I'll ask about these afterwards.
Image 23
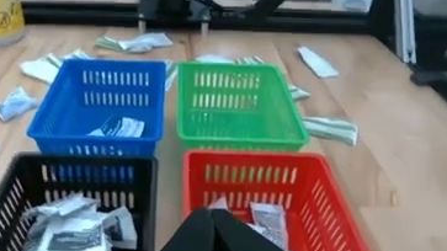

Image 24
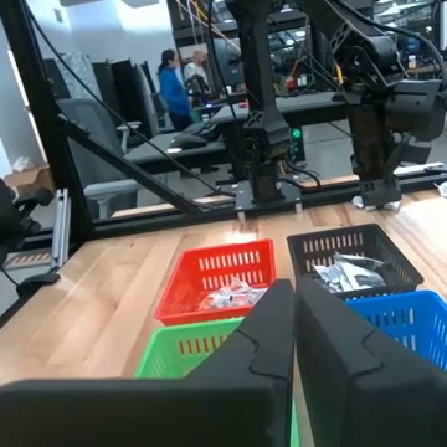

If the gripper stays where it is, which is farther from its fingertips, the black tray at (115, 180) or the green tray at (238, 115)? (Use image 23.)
The green tray
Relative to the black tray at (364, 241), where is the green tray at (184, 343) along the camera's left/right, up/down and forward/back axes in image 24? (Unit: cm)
19.0 centimeters to the left; 8.0 centimeters down; 14.4 centimeters back
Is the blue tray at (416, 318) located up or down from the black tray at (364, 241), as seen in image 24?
Down
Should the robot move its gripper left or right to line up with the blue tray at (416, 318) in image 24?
Right
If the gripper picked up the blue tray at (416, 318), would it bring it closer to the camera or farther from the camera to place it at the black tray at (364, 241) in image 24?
Farther
